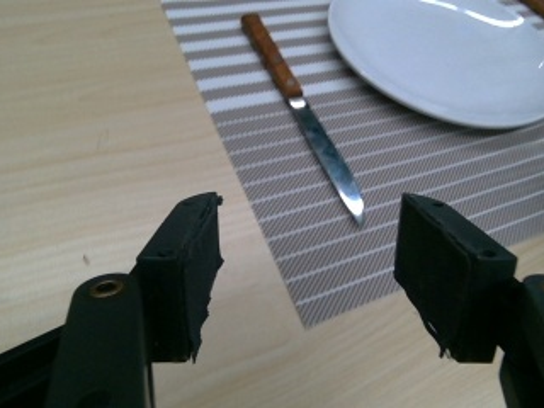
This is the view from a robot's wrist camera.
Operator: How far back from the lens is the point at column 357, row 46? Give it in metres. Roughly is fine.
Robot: 0.30
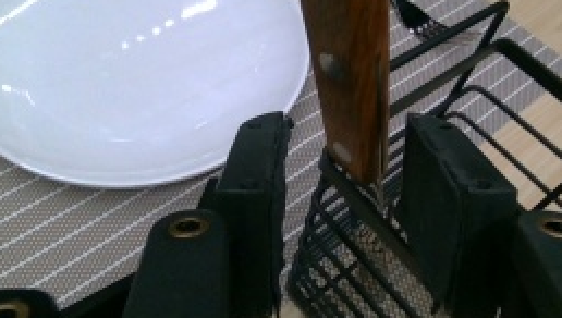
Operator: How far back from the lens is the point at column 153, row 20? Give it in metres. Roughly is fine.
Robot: 0.30
